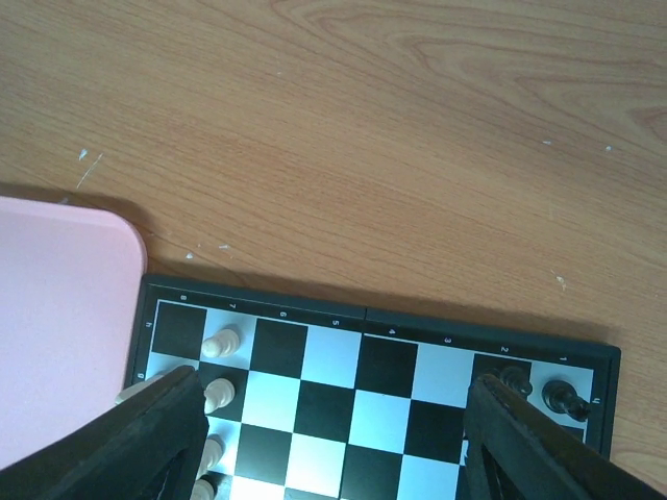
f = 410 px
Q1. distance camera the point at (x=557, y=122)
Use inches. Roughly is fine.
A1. 10 in

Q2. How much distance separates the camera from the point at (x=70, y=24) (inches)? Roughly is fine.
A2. 11 in

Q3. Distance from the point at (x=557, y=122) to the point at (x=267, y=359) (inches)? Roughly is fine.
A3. 9 in

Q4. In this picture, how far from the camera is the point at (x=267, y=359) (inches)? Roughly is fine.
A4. 10 in

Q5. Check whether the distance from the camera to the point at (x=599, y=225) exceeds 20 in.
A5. no

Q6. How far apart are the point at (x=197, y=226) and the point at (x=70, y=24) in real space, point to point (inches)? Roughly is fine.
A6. 7 in

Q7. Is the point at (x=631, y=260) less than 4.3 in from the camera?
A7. no

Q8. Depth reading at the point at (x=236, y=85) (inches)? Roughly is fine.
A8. 11 in

